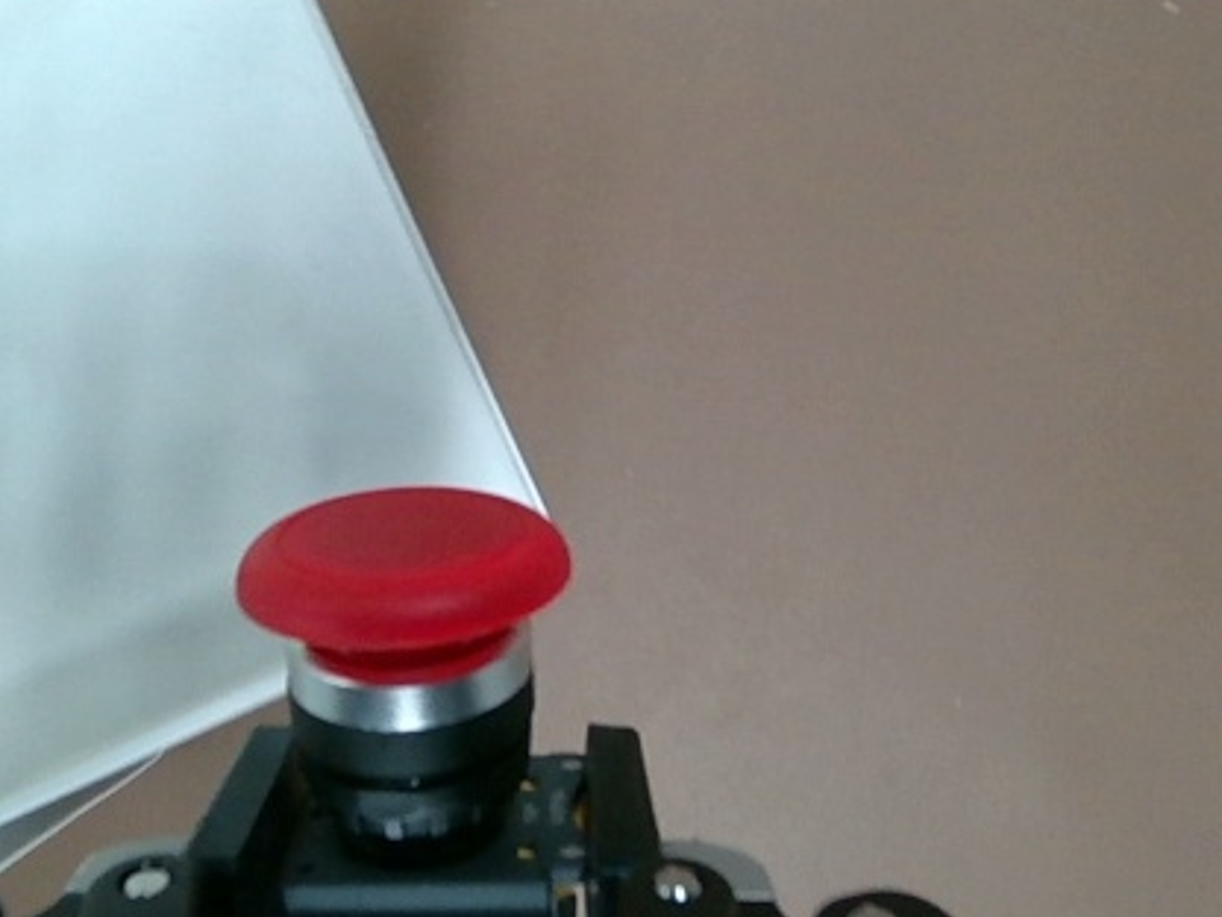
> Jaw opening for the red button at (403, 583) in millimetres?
~37mm.
